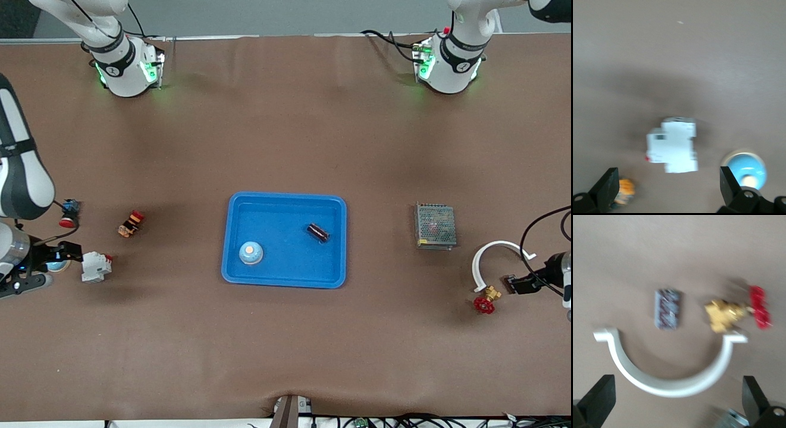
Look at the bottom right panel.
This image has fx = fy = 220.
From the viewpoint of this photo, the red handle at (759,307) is 24 cm away.
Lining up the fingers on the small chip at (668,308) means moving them 2 cm left and 5 cm up.
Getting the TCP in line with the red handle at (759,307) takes 9 cm right and 5 cm up.
